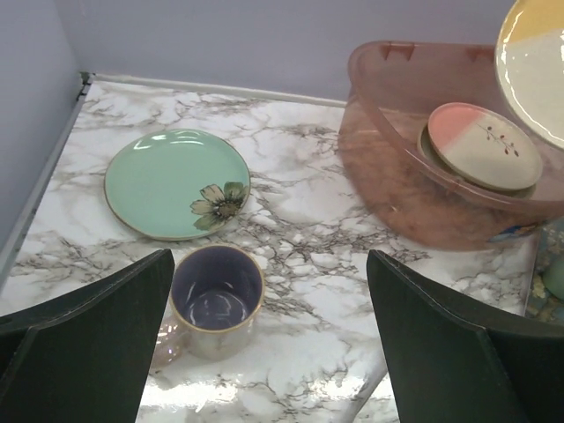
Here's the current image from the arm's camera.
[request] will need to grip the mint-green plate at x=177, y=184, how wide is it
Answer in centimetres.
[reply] That'd be about 19.6 cm.
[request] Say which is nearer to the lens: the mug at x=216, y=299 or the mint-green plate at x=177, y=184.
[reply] It's the mug.
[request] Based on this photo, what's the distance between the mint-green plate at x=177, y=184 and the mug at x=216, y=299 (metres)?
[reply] They're about 0.195 m apart.
